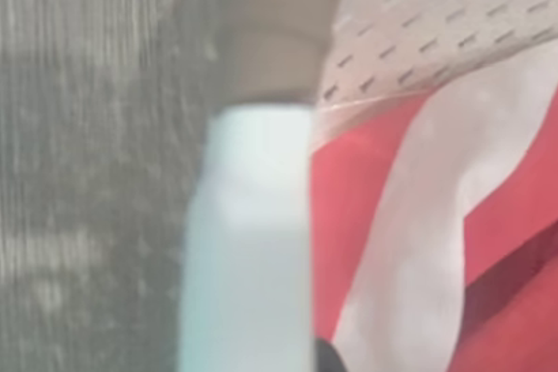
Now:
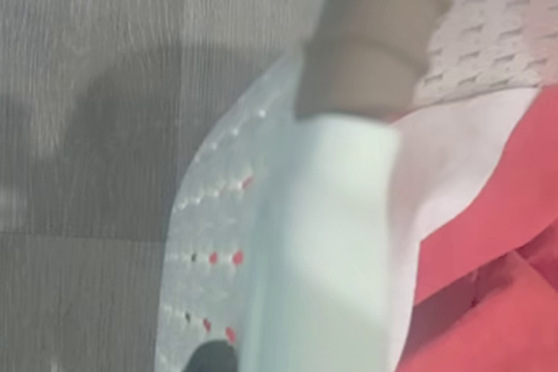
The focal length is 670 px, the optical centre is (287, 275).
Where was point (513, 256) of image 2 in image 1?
moved
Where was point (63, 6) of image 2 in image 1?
[42, 83]
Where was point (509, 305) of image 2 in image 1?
moved
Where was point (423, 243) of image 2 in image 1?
moved
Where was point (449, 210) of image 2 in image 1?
moved
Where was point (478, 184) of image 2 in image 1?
moved
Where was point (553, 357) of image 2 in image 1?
moved
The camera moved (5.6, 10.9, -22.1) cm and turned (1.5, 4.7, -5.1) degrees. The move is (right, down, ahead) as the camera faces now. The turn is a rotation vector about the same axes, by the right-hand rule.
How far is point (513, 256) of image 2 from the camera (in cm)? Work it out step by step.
Same point in image 1: it moved, so can't triangulate
Estimated depth ≈ 18.5 cm
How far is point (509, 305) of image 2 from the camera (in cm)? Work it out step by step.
Same point in image 1: it moved, so can't triangulate
Estimated depth ≈ 17.8 cm
